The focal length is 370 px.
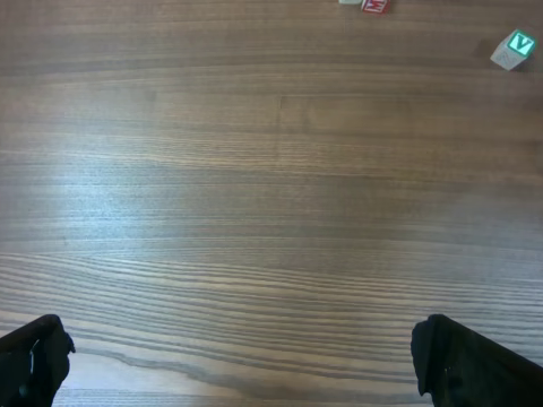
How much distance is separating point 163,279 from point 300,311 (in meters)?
0.170

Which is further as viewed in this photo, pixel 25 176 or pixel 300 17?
pixel 300 17

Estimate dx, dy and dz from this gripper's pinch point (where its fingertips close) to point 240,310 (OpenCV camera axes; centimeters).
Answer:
(-3.0, 9.5, 34.5)

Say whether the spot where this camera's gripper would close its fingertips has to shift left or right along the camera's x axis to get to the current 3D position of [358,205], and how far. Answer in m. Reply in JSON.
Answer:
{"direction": "right", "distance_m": 0.115}

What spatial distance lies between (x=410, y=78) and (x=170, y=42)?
1.071 ft

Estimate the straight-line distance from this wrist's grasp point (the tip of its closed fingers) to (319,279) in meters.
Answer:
0.365

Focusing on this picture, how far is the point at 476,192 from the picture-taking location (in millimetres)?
477

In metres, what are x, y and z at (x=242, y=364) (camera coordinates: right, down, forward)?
(-0.034, 0.190, 0.430)

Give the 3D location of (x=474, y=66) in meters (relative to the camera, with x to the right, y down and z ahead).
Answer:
(0.270, -0.183, 0.506)

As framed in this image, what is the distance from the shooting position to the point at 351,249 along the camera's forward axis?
0.458 meters

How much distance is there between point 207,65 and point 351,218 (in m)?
0.277

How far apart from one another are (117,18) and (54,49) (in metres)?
0.095

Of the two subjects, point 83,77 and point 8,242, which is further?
point 83,77

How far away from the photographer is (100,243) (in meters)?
0.445

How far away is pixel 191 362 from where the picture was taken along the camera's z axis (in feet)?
1.404

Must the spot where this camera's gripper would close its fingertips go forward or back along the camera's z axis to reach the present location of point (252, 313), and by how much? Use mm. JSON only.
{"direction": "forward", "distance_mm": 345}

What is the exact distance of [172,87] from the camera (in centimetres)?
48.2

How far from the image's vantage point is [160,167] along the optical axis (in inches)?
18.26

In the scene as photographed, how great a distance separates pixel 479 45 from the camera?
1.677ft

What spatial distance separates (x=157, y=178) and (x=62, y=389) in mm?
278

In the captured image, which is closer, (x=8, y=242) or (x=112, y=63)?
(x=8, y=242)

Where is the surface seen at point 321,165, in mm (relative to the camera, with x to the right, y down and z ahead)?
(63, -48, 473)

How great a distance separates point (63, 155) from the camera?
461 mm

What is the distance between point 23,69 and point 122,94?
0.480ft

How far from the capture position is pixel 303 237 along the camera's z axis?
0.457 metres
